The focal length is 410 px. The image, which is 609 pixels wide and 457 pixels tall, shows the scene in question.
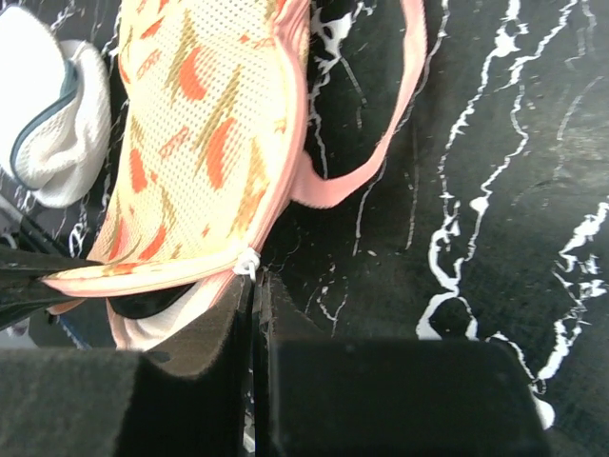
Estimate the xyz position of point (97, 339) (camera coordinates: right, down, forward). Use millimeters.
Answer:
(-198, 106, 380)

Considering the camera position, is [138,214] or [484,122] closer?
[484,122]

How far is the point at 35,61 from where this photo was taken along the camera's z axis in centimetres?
32.8

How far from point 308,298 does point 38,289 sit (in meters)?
0.138

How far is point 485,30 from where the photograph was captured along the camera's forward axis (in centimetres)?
18.8

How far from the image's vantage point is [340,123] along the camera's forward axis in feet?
0.752

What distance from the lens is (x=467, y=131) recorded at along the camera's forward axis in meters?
0.192

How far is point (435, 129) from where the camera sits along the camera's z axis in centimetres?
20.0

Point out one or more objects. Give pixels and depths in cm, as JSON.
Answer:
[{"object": "bra", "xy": [146, 303], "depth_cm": 21.0}]

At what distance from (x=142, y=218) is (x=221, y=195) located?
68 millimetres

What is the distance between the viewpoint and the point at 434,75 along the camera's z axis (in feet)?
0.657

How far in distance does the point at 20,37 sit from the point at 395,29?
0.326 metres

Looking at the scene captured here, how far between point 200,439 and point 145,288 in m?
0.106

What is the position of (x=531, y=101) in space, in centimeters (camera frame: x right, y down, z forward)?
(9.4, -5.3, 17.8)

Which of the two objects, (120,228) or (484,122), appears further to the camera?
(120,228)

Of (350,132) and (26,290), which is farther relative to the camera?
(350,132)

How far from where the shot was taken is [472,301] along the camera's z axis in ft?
0.628

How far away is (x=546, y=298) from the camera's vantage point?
175 mm
